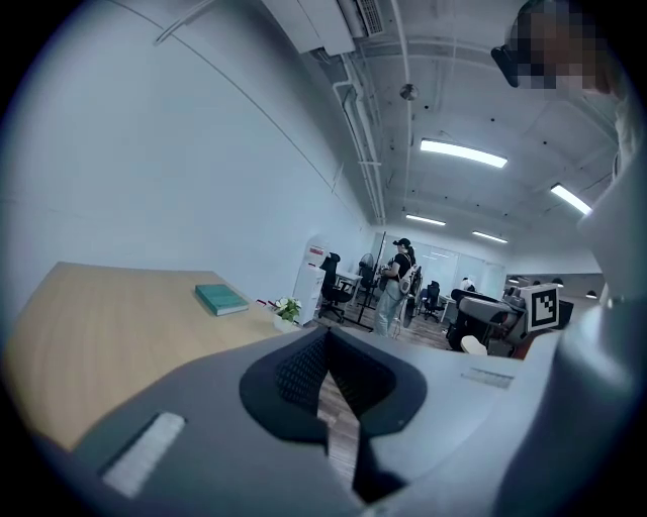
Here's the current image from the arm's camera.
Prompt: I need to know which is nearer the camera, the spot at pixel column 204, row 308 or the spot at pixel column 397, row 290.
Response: spot at pixel column 204, row 308

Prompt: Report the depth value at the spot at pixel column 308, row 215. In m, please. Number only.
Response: 1.91

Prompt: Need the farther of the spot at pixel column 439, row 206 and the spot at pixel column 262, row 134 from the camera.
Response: spot at pixel column 439, row 206

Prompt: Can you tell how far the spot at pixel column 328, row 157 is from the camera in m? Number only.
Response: 1.91

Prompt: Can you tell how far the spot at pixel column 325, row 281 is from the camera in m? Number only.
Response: 2.64

